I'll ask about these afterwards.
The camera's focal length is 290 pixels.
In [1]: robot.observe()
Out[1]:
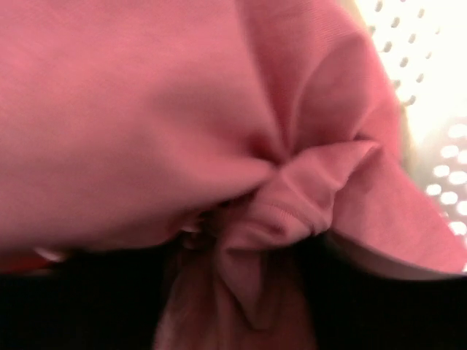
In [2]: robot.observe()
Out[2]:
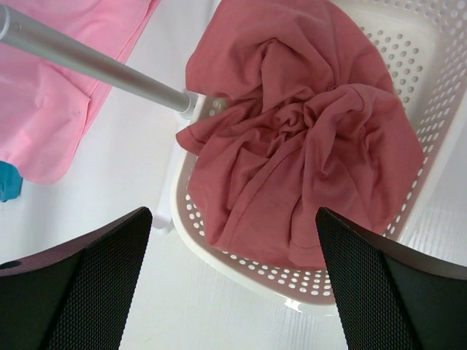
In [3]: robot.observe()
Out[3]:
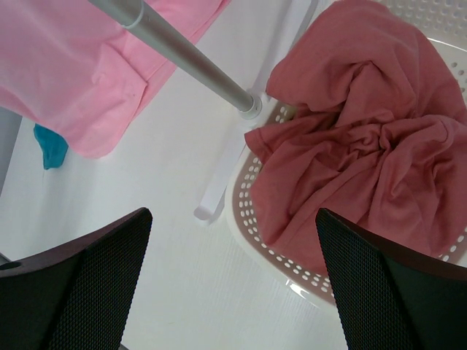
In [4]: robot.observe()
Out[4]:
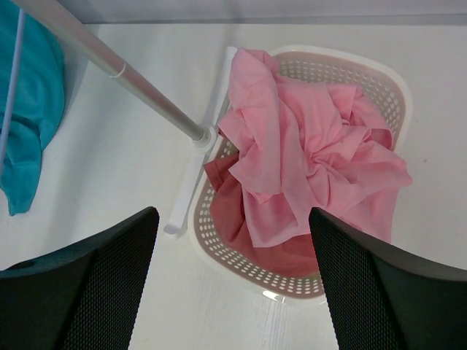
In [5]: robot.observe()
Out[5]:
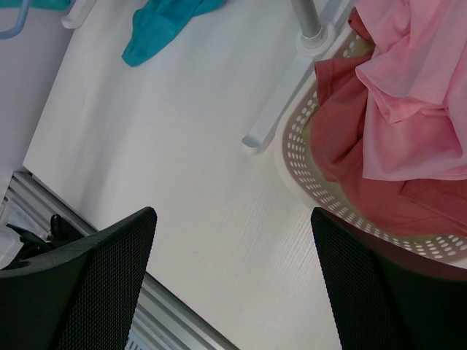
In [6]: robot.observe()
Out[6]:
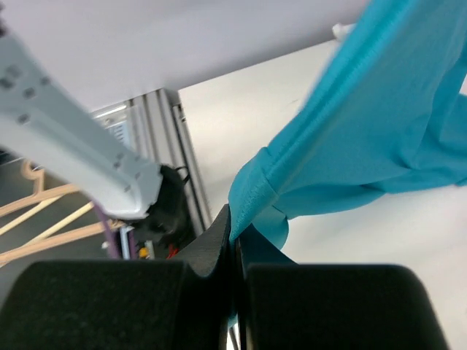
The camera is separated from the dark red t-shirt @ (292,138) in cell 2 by 255 millimeters.
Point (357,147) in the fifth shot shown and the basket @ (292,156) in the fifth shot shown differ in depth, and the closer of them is point (357,147) in the fifth shot shown.
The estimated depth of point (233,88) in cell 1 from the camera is 89 millimeters.
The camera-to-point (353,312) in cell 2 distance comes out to 104 millimeters.
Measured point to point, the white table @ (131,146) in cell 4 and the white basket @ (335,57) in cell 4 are 406 millimeters apart.
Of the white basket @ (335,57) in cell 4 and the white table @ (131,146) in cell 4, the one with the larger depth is the white table.
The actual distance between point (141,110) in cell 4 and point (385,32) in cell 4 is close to 475 millimeters.
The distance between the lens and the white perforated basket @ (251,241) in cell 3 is 332 millimeters.
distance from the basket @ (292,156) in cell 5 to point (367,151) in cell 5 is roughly 112 millimeters
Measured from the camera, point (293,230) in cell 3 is 284 millimeters away.
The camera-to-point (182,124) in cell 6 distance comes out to 560 millimeters.
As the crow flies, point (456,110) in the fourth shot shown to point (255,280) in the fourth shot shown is 397 millimeters.
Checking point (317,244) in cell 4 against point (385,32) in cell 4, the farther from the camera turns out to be point (385,32) in cell 4.
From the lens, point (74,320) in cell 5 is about 77 millimeters away.
